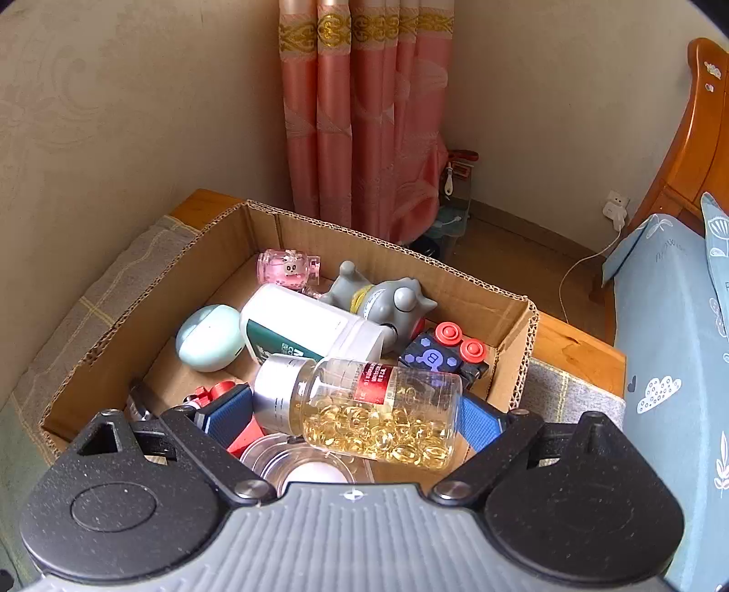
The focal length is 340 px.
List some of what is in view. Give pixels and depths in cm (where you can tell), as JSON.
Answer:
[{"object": "clear capsule bottle", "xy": [364, 410]}, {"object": "grey toy", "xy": [382, 301], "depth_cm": 22.7}, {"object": "blue sheet", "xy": [669, 319]}, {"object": "open cardboard box", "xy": [136, 310], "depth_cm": 20.6}, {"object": "mint egg-shaped case", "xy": [209, 337], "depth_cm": 22.8}, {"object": "white medical bottle", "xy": [309, 330], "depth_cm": 19.2}]

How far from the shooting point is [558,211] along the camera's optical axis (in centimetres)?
103.8

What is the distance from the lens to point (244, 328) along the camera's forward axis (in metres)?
0.20

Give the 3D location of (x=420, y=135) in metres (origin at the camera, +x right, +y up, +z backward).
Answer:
(0.159, 0.442, -0.748)

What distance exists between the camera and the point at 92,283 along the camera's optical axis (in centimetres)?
32.1

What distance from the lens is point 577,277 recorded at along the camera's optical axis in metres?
1.06

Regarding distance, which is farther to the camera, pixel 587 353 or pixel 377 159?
pixel 377 159

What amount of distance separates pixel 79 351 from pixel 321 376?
296mm

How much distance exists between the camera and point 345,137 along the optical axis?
0.50 metres

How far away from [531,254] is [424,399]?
120.0cm

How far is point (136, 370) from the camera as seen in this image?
8.74 inches

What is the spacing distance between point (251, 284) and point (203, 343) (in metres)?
0.08

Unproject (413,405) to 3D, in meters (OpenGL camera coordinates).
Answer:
(0.021, -0.034, -0.120)

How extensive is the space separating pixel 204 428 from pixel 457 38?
113.7cm

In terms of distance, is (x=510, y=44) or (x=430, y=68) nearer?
(x=430, y=68)

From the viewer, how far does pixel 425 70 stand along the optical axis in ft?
2.04

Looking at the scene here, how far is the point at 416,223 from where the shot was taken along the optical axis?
0.92 meters

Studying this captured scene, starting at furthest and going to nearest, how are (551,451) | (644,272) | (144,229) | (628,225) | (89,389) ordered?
(628,225) → (644,272) → (144,229) → (89,389) → (551,451)
